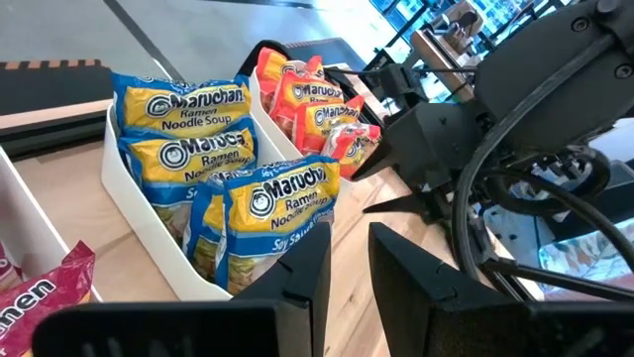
[INFO] depth gap the surface at (385, 21) vs the surface at (261, 178) (centimetres): 405.4
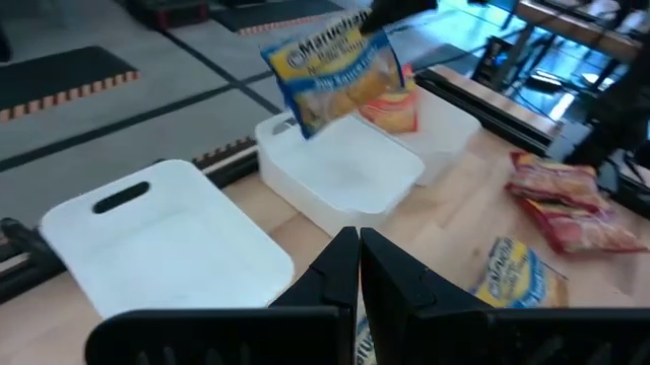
[INFO] depth gap the surface at (204, 70) vs the surface at (514, 302) (centimetres): 193.9
